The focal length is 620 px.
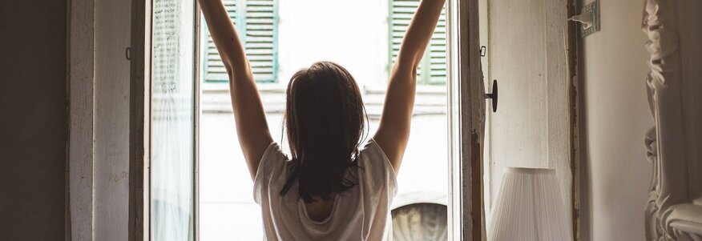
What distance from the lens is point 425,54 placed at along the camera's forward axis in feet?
16.1

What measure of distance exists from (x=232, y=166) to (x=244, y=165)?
0.09 meters

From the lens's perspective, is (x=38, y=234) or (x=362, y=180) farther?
(x=38, y=234)

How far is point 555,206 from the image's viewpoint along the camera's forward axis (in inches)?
67.4

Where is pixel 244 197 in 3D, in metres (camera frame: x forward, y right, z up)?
(4.92, -0.85, -0.61)

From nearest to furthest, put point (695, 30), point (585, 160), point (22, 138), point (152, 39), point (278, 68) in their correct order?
point (695, 30) → point (152, 39) → point (585, 160) → point (22, 138) → point (278, 68)

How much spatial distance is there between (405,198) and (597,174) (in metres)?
2.98

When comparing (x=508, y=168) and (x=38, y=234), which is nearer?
(x=508, y=168)

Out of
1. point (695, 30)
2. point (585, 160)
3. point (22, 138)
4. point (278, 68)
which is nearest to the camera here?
point (695, 30)

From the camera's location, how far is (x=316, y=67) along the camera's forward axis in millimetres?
1478

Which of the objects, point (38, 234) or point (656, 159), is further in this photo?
point (38, 234)

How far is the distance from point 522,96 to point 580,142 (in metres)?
0.30

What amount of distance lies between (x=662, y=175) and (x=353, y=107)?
0.73m

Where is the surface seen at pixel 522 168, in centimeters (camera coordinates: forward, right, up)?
(173, 48, -14)

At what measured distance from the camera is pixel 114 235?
2.47m

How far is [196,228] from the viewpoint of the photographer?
216 cm

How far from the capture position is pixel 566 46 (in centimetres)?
207

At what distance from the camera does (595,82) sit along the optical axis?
6.28ft

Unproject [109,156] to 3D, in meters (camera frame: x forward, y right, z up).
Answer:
(2.48, -0.97, -0.15)

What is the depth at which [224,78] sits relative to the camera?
16.3 feet

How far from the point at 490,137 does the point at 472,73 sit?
34.7 inches

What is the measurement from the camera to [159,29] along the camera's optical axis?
1.73 metres

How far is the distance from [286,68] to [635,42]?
11.7 feet
